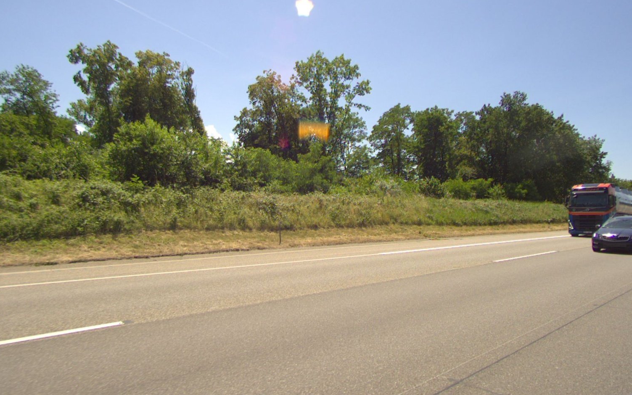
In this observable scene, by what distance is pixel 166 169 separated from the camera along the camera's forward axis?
21.1m

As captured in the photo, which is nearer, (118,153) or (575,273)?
(575,273)

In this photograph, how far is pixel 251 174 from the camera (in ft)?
82.5

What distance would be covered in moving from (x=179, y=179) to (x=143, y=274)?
40.5 feet

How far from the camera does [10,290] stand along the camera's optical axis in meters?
7.48

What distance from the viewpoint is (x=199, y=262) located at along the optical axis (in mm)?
12393

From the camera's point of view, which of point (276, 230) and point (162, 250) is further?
point (276, 230)

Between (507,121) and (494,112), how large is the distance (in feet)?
8.32

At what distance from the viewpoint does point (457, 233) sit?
92.1 feet

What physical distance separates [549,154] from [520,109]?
7977 millimetres

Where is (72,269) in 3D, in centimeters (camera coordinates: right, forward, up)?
(-639, 1041, -182)

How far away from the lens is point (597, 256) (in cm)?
1488

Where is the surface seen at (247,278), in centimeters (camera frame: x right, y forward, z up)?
(-153, 923, -176)

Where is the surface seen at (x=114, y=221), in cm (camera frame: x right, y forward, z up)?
(-744, 1479, -84)

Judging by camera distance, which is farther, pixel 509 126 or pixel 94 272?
pixel 509 126

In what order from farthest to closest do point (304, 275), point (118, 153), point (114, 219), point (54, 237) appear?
point (118, 153), point (114, 219), point (54, 237), point (304, 275)

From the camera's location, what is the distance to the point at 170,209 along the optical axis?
675 inches

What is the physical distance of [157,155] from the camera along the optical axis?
64.9 ft

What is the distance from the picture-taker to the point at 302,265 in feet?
38.7

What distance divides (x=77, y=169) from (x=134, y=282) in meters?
18.5

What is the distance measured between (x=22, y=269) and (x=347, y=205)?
57.5 ft

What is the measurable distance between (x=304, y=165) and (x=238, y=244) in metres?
16.1

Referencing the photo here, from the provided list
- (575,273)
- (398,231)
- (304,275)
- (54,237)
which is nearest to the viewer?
(304,275)
